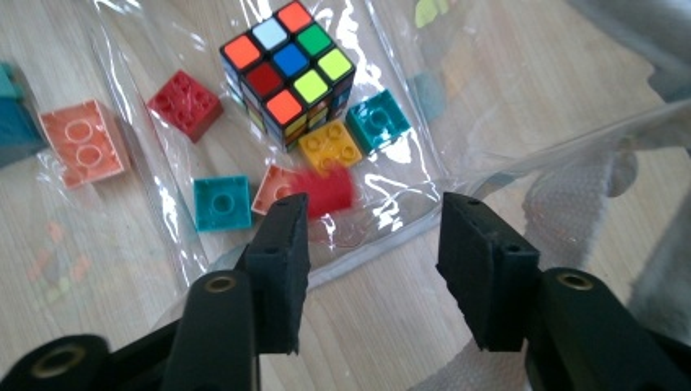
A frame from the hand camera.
I'm trying to figure out if the puzzle cube at (289, 69) or the red brick at (326, 194) is closer to the camera. Which? the puzzle cube
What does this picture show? A black two-fingered gripper is held above a clear plastic bag on a pale wooden surface, with colourful toy bricks and a puzzle cube in view.
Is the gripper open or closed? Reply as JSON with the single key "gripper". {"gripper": "open"}
Can you tell if pixel (145, 59) is closer to the camera than pixel (113, 170)? Answer yes or no. no
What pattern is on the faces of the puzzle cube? A grid of coloured squares
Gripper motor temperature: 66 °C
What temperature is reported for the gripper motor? 66 °C
